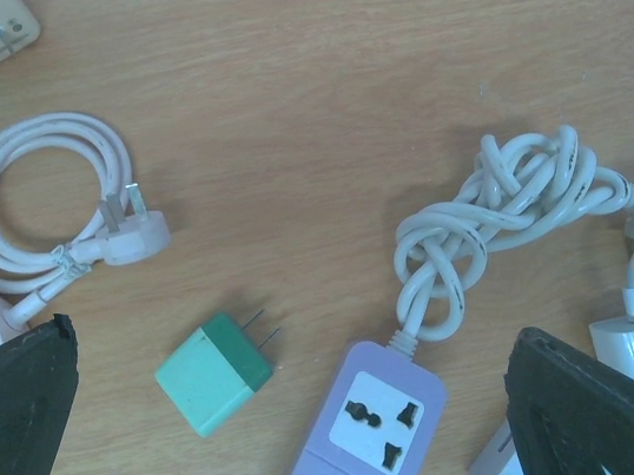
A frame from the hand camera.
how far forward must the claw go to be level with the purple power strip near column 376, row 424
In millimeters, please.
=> 68 mm along the approach axis.
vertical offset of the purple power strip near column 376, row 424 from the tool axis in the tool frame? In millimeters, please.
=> It's 112 mm down in the gripper's frame.
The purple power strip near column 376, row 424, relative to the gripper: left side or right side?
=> It's right for the purple power strip near column 376, row 424.
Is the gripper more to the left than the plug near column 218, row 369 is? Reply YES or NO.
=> NO
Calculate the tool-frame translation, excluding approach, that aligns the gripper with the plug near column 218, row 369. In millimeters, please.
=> It's 34 mm left and 99 mm down in the gripper's frame.
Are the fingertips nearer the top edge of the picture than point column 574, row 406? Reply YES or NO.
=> YES.
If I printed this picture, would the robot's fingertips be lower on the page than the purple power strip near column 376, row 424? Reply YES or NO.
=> NO.
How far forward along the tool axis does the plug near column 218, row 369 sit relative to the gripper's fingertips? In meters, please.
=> Around 0.087 m forward.
